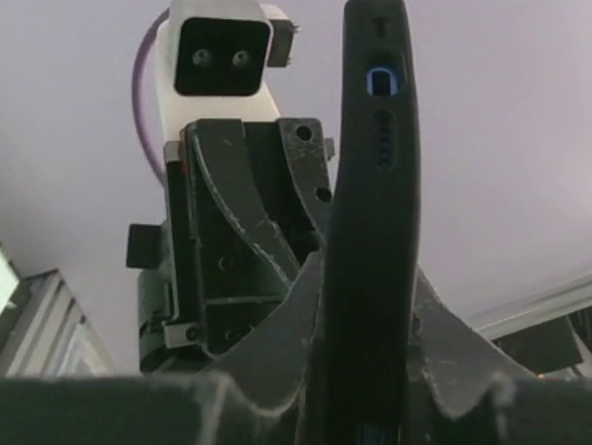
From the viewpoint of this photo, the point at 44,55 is 70.9 cm away.
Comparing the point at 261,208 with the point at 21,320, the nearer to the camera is the point at 261,208.
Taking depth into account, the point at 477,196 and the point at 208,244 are 64.1 cm apart.
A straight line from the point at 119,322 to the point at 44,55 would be 36.3 cm long.
